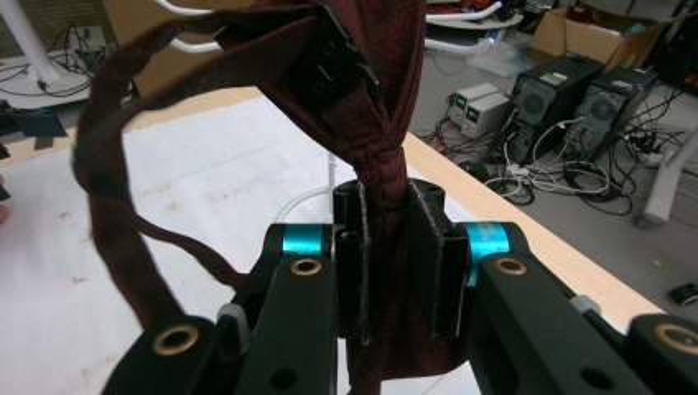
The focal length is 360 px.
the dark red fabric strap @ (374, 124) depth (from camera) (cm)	10.0
